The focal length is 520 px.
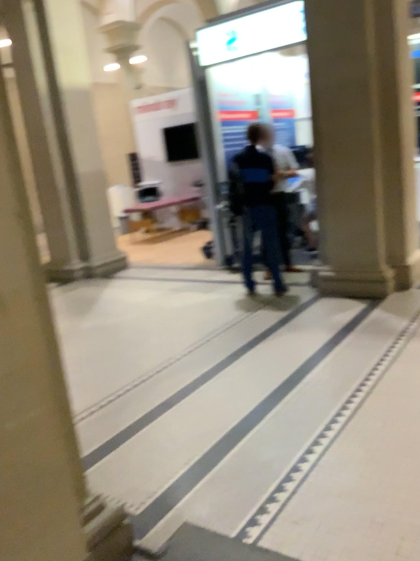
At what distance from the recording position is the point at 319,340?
401cm

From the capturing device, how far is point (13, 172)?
1501 mm

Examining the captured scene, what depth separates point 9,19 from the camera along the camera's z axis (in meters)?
1.66

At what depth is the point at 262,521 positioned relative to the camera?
213 centimetres

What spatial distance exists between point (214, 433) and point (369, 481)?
2.90ft

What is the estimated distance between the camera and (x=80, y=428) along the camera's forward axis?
3073 millimetres

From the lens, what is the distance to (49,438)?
1.64 metres

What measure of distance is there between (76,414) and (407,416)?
76.9 inches

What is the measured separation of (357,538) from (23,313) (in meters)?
1.49

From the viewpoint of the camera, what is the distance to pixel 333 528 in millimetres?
2048

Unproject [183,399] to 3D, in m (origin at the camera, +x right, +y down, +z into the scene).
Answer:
(-0.17, 0.75, 3.29)

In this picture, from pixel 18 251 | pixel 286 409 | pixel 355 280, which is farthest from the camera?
pixel 355 280

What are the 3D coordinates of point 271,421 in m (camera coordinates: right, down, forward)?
(0.34, 0.78, 2.90)

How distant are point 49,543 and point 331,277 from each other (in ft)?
12.4

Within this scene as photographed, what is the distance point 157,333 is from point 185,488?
232 cm

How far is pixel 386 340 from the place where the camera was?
151 inches

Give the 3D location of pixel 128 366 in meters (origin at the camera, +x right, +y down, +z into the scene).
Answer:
(-0.62, 0.65, 3.95)

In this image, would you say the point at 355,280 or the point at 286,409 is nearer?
the point at 286,409

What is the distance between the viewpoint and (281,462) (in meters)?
2.52

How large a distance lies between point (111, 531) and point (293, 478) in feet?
2.78

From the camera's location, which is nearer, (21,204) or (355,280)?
(21,204)

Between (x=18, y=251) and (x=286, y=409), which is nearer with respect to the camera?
(x=18, y=251)

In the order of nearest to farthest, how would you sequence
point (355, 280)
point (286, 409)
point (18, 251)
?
point (18, 251) → point (286, 409) → point (355, 280)
